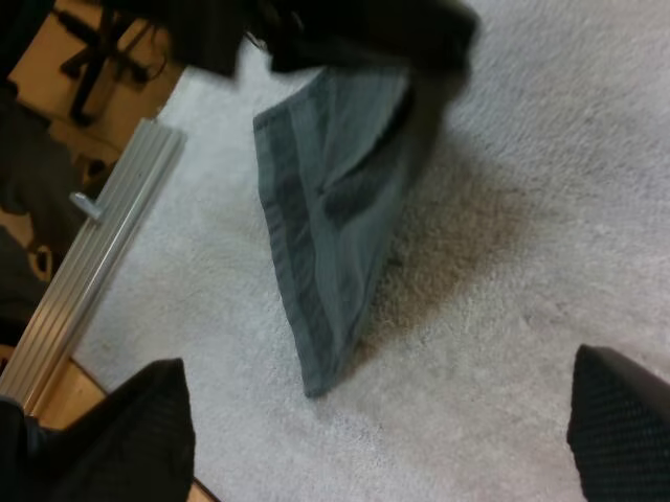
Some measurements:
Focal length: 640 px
1. Quick one: point 410,274 nearer the lens than point 153,150? True or false?
True
2. Tell me if point 288,190 is nearer to the camera than 100 cm. True or false?
True
3. What is the true 3D distance from point 410,274 to point 153,150? Reply in plain English.
The 3D distance between point 410,274 and point 153,150 comes to 37.8 cm.
4. In this image, is point 442,359 over 20 cm away from the camera? True or false?
True
